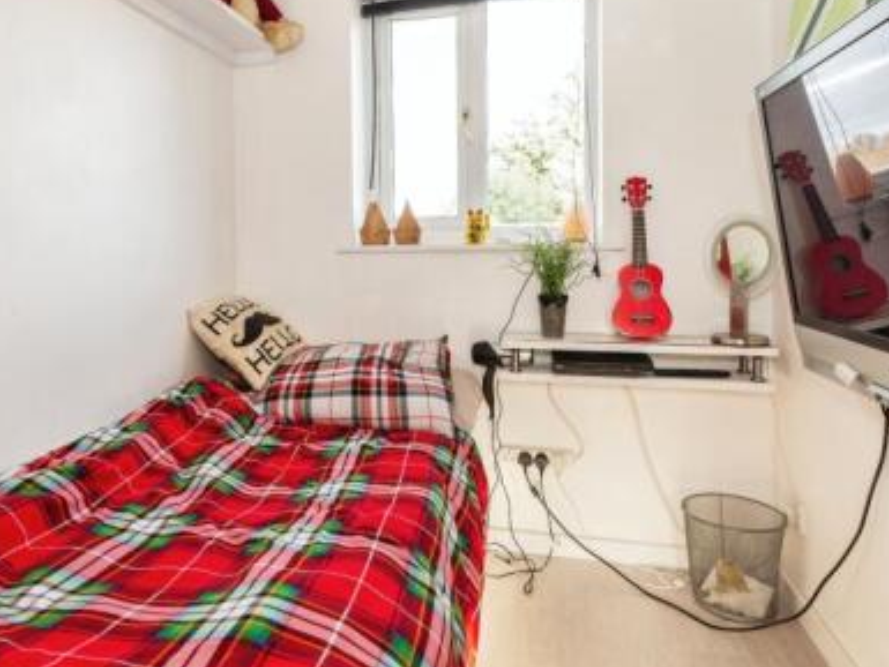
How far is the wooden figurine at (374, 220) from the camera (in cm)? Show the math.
Opposite edges: (374, 199), (374, 246)
Physical span ~ 17.6 cm
Apparent span = 246 - 199 = 47 px
Focal length ~ 670 px
Distance from the camera = focal length * physical span / apparent span = 670 * 17.6 / 47 = 250.9 cm
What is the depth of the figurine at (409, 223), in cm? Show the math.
Opposite edges: (409, 203), (406, 245)
Physical span ~ 15.7 cm
Apparent span = sqrt((409 - 406)**2 + (245 - 203)**2) = 42 px
Distance from the camera = focal length * physical span / apparent span = 670 * 15.7 / 42 = 250.5 cm
